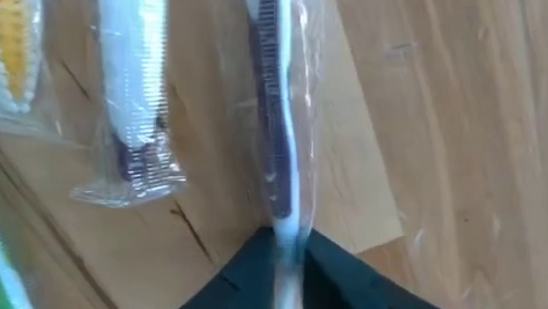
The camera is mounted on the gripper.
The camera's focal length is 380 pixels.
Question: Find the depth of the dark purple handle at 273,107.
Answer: 3.1 in

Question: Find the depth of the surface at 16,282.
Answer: 3.2 in

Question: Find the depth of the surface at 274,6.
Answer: 3.0 in

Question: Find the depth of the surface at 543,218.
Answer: 4.2 in

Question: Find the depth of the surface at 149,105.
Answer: 3.0 in

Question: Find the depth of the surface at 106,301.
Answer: 3.6 in

